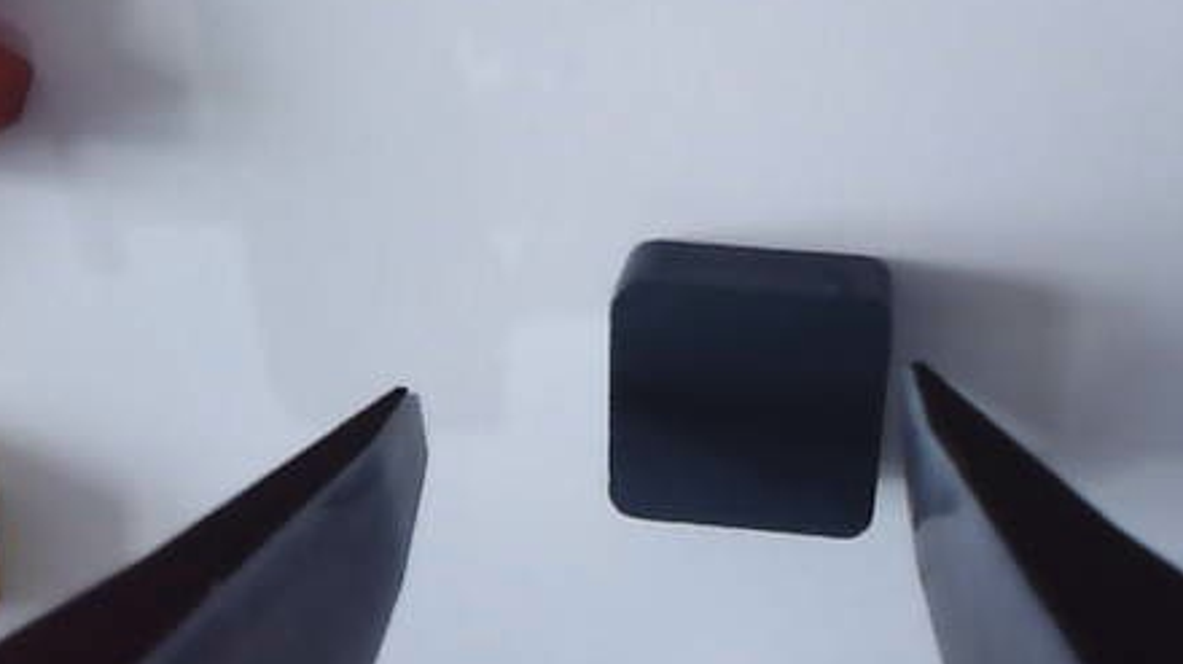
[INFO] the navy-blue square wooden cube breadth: 31mm
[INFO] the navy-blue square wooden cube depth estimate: 137mm
